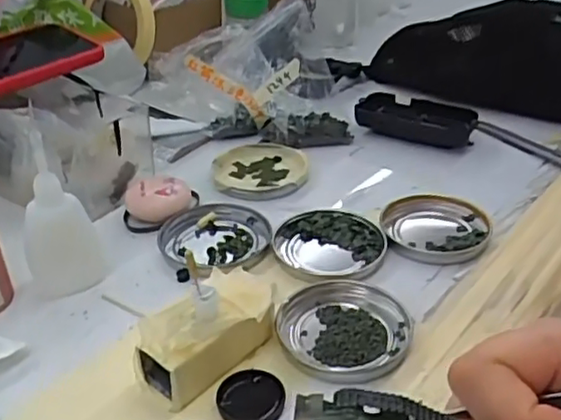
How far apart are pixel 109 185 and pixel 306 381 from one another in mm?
245

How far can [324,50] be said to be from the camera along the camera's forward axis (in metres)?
0.791

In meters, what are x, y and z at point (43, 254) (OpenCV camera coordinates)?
(-0.152, 0.029, 0.426)

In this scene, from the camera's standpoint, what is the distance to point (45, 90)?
641 mm

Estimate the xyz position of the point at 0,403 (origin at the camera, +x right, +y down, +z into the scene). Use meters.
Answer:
(-0.151, 0.105, 0.360)

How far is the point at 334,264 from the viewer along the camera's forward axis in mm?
458

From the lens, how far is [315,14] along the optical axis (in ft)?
2.719

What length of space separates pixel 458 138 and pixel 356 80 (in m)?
0.179

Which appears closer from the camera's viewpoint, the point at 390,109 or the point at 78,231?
the point at 78,231

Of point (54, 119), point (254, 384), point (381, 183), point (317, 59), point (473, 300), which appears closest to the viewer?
point (254, 384)

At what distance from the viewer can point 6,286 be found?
0.420 meters

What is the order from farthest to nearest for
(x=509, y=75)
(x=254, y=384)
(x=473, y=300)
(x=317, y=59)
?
(x=317, y=59) → (x=509, y=75) → (x=473, y=300) → (x=254, y=384)

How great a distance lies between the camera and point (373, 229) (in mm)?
480

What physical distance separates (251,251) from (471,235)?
0.160m

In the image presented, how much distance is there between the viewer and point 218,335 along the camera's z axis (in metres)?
0.353

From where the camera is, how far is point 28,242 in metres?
0.423

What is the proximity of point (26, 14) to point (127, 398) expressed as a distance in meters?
0.406

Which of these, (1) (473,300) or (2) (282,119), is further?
(2) (282,119)

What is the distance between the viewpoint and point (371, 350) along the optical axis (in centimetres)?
37.9

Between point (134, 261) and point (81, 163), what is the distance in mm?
95

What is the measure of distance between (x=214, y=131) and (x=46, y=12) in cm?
19.2

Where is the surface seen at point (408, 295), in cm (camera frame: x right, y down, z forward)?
(8.3, 5.5, 42.3)

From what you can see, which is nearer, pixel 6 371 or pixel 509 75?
pixel 6 371
